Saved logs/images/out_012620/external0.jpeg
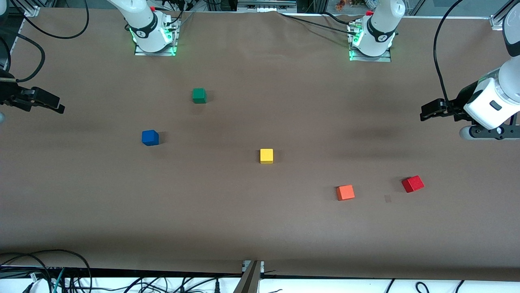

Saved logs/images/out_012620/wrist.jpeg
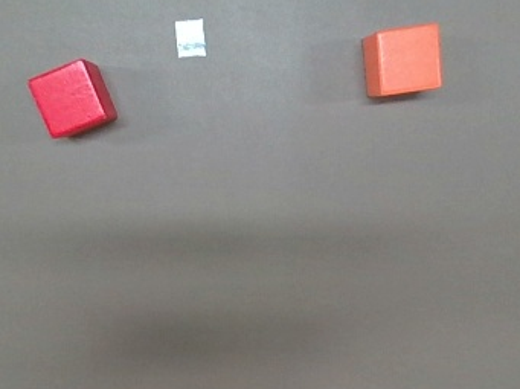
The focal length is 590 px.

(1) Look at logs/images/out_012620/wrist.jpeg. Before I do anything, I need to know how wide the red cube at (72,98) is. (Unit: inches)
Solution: My estimate is 2.2 in.
